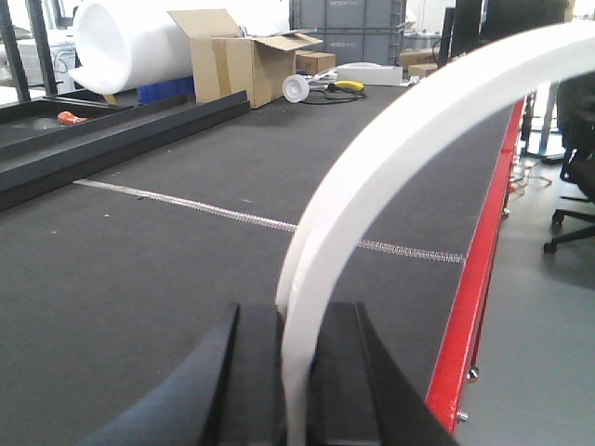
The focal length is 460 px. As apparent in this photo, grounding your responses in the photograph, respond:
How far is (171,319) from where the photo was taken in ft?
2.06

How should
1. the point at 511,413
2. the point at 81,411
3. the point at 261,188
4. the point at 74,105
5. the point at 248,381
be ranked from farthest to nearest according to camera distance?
the point at 74,105, the point at 511,413, the point at 261,188, the point at 81,411, the point at 248,381

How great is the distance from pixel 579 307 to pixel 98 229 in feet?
5.80

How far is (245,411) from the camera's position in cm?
8.1

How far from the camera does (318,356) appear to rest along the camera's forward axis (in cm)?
9.3

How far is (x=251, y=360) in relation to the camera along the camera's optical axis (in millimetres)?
94

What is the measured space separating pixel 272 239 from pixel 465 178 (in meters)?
0.48

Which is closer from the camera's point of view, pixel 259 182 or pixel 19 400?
pixel 19 400

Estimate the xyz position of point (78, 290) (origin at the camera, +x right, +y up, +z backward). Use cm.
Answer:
(-31.2, -13.2, -69.2)

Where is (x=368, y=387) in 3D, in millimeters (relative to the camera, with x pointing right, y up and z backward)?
(15, -34, -83)

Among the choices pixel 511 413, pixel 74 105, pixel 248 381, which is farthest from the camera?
pixel 74 105

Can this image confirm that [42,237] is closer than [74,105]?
Yes

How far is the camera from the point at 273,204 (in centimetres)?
97.8

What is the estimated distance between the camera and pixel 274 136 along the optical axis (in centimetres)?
144.9

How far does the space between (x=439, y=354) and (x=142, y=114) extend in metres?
1.34

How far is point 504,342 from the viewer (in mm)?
1664

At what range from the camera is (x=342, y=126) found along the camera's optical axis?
4.962 feet

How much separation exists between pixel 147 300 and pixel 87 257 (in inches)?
7.46

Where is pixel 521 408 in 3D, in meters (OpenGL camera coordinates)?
(0.699, -0.617, -1.384)

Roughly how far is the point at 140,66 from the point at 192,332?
134.8cm

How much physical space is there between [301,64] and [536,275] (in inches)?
56.86

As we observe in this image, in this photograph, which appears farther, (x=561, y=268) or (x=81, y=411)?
(x=561, y=268)

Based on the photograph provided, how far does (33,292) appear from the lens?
0.69 metres
